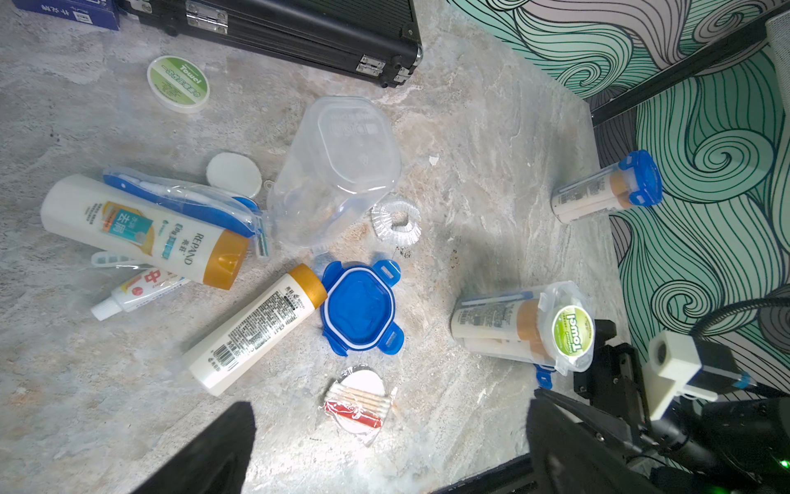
In the image, to point at the blue pouch, up or down for the end effector?
Answer: The gripper should go up.
Lateral offset, tool tip to the cotton-swab packet? Give it in m.
Answer: I'd say 0.031 m left.
In the approach direction, what's the distance between the fingertips and the blue pouch? Give it in m.
Answer: 0.142 m along the approach axis.
If the gripper moves 0.06 m in the direction it points, is it still short of the cotton-swab packet, or not? Reply YES or NO.
Answer: YES.
To center the gripper on the blue pouch, go left or right?
Answer: Looks like left.
